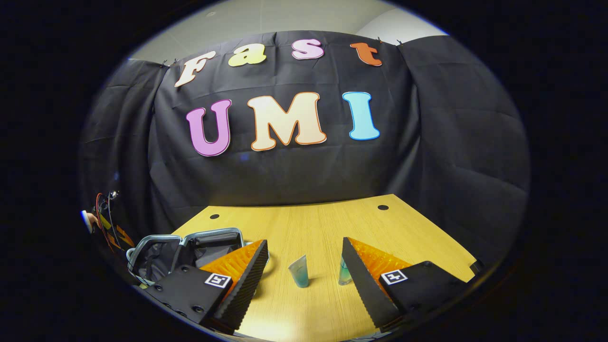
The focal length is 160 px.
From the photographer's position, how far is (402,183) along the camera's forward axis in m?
0.805

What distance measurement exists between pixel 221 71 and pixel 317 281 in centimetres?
119.4

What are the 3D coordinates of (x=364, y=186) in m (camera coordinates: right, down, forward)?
(0.334, 0.064, 0.793)

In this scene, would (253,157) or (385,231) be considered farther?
(253,157)

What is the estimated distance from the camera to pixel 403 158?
78.2cm

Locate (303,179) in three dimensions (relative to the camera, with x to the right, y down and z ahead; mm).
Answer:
(-4, 18, 761)

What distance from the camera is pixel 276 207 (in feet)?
2.549

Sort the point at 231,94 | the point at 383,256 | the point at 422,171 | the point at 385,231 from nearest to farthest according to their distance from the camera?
the point at 383,256
the point at 385,231
the point at 231,94
the point at 422,171

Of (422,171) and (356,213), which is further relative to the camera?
(422,171)

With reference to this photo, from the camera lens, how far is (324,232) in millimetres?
541

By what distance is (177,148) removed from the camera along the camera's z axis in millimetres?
660

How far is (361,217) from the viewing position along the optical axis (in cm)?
60.9

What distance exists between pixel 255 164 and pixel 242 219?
0.315 m

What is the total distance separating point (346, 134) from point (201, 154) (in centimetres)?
78.9

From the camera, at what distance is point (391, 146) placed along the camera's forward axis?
0.757 m

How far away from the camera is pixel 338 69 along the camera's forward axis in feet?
2.227

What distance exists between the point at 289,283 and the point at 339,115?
0.827 meters

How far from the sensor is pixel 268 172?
74.4cm

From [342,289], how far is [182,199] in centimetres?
100.1

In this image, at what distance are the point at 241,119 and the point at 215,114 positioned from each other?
0.166 metres

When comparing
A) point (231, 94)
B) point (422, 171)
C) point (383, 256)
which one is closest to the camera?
point (383, 256)

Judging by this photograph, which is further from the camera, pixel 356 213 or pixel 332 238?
pixel 356 213

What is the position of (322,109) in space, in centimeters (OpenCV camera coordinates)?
(9.4, -39.0, 71.4)
